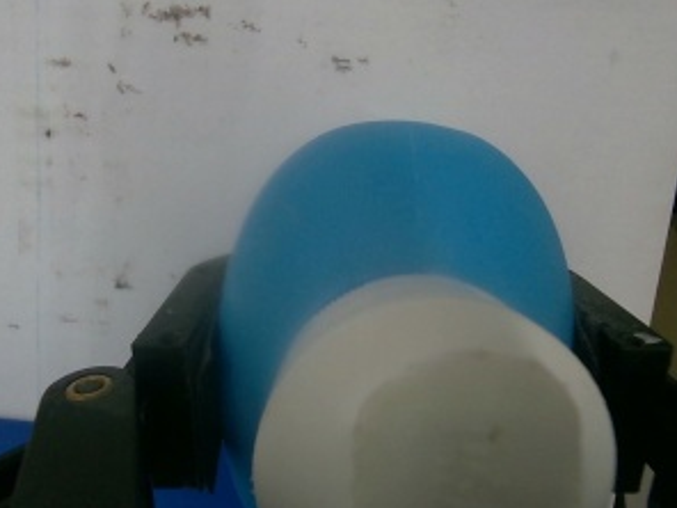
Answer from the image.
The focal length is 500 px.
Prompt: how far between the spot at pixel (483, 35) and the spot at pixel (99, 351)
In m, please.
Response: About 0.23 m.

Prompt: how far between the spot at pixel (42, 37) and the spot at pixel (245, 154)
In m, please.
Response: About 0.10 m.

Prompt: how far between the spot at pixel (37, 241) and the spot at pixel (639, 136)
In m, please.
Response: About 0.29 m.

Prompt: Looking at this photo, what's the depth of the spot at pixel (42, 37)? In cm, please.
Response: About 22 cm.

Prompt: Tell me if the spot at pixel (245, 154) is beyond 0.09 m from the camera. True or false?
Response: True.

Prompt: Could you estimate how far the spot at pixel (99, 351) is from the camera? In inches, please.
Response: About 9 in.

